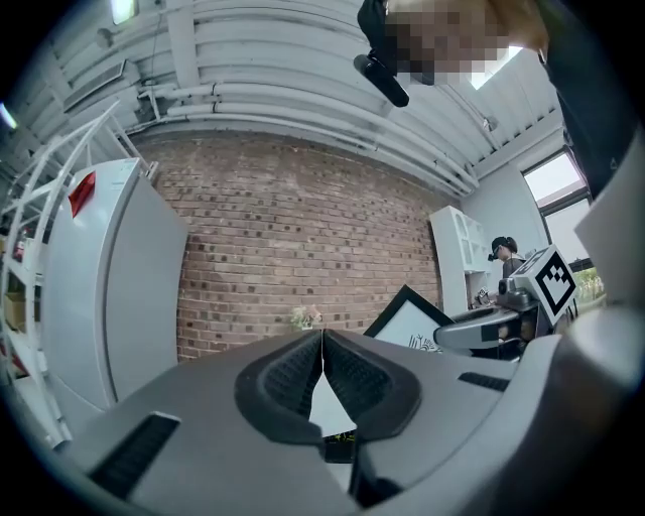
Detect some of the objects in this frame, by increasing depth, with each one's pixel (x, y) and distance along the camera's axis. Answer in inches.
black picture frame: [405, 294], 7.8 in
white cabinet: [462, 246], 49.0 in

